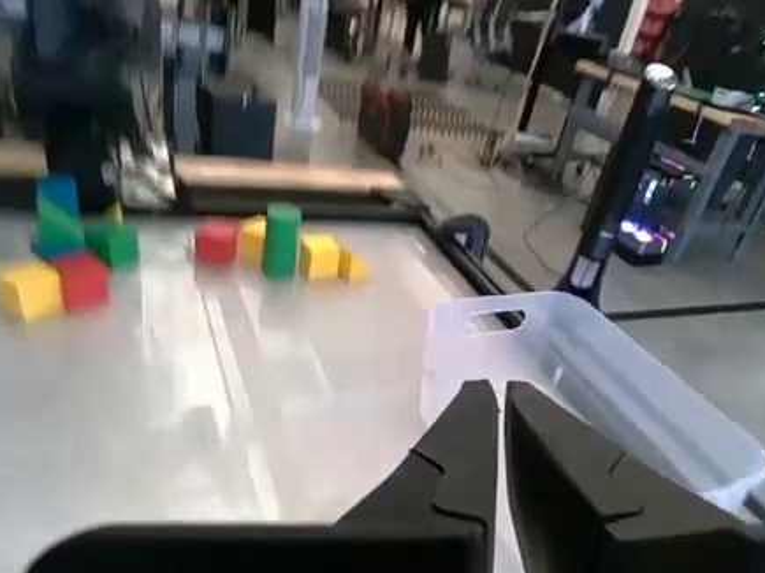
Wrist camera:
Query: When packing items in order from the camera's right side to its left side, would the gripper be packed before the red block at (87, 275)?
Result: yes
Query: If the gripper pushed the red block at (87, 275) sideways away from itself, which way would the red block at (87, 275) slide, right or left, from the camera's view?
Result: left
Query: When the gripper slides sideways to push the yellow cube at (27, 282), which side of the gripper trails, right or left, from the camera's view?
Result: right
